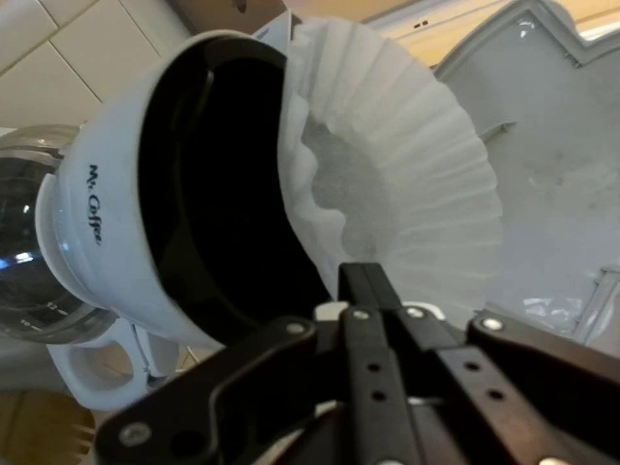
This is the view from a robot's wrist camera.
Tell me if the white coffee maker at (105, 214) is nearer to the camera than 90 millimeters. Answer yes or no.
No.
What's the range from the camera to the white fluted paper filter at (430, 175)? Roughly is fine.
Approximately 206 millimeters.
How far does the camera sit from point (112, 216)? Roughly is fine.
173 millimeters from the camera.
